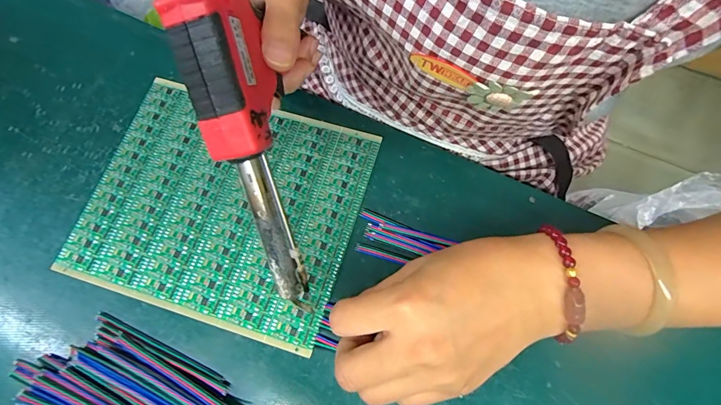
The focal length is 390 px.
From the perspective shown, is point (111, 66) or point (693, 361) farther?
point (111, 66)

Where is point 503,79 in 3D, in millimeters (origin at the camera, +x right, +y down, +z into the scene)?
(80, -68, 217)

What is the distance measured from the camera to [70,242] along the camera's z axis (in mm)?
281

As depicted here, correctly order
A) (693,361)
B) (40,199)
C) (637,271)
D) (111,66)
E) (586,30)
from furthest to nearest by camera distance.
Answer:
(111,66)
(40,199)
(693,361)
(637,271)
(586,30)

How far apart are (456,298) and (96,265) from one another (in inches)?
9.78

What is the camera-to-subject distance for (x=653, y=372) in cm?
24.7

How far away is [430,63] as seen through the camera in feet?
0.762

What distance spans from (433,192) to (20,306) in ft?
0.976

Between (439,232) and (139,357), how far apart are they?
0.708 ft

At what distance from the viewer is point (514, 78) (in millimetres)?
213

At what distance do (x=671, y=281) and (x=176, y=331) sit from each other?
291mm

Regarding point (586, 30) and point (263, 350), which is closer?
point (586, 30)

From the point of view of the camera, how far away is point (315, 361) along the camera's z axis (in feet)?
0.833

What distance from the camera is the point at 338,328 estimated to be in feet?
0.677

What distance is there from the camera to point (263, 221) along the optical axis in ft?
0.697

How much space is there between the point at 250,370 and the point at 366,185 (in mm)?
148

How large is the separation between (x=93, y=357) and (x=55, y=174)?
14.5cm

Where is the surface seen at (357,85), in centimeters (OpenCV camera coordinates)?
(-0.3, -11.2, 37.3)

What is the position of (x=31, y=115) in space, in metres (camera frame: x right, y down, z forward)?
(-0.265, -0.070, 0.314)

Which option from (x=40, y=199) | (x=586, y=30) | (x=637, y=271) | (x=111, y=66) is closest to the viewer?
(x=586, y=30)

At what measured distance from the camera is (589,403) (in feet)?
0.798

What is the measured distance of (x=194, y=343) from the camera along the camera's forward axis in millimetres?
259

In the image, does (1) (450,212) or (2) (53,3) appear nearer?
(1) (450,212)
